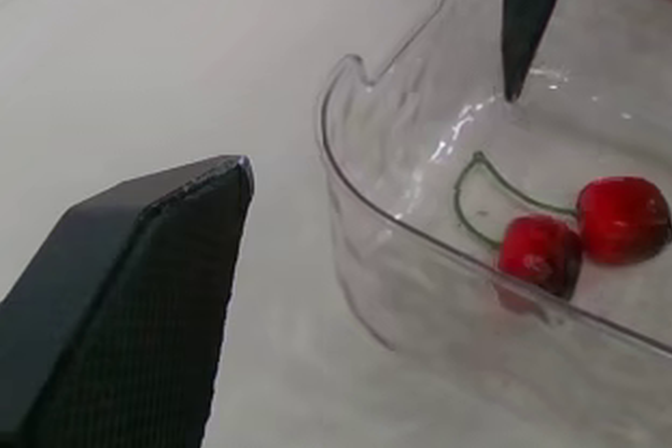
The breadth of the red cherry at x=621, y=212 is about 2.9 cm.
